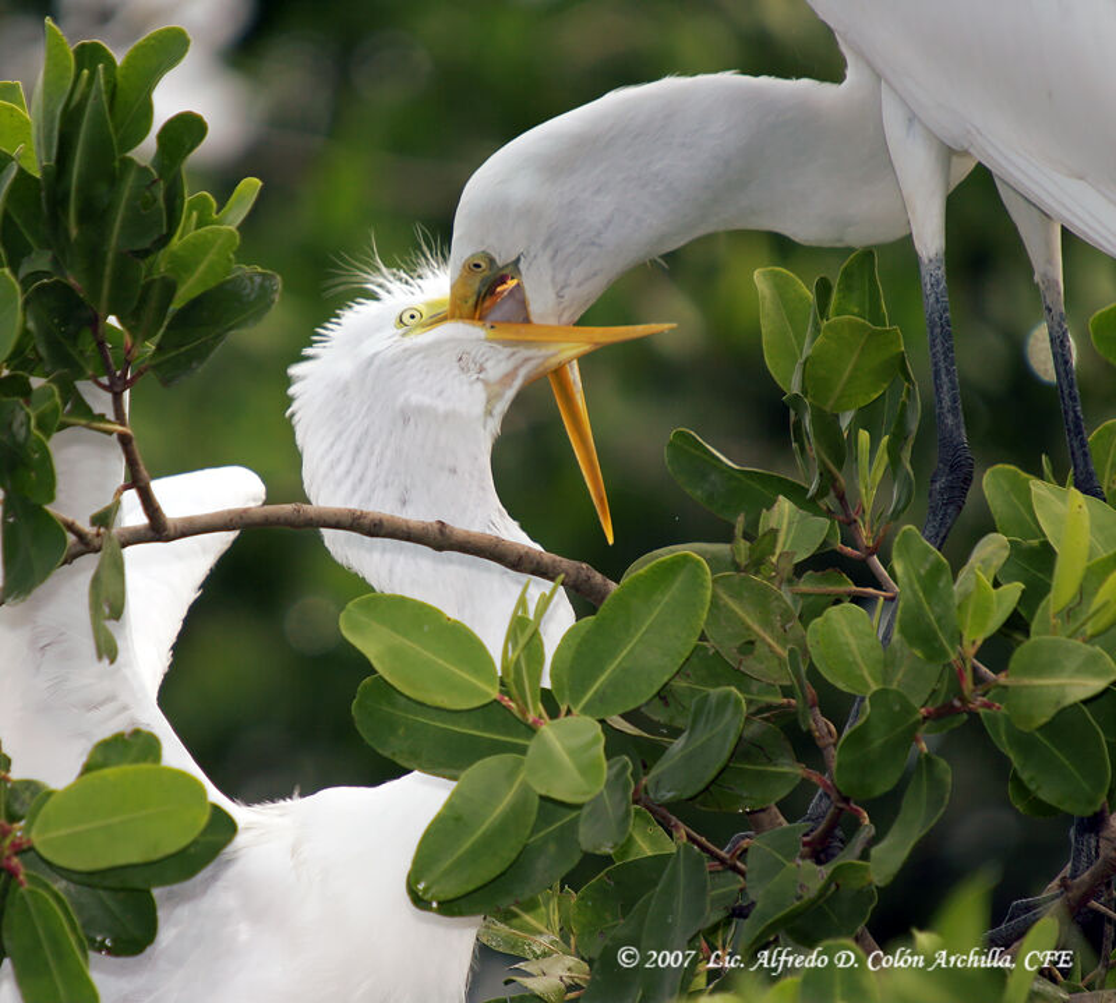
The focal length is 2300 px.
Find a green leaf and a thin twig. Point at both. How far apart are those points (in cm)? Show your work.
Green leaf: pixel (165, 864), depth: about 111.7 cm
Thin twig: pixel (368, 528), depth: about 120.3 cm
Offset in the image plane: about 18.6 cm
Depth offset = 120.3 - 111.7 = 8.6 cm
Total distance = sqrt(offset in the image plane^2 + depth offset^2) = sqrt(18.6^2 + 8.6^2) = 20.5 cm
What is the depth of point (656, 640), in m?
1.102
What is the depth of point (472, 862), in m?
1.081
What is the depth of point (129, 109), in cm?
114.5
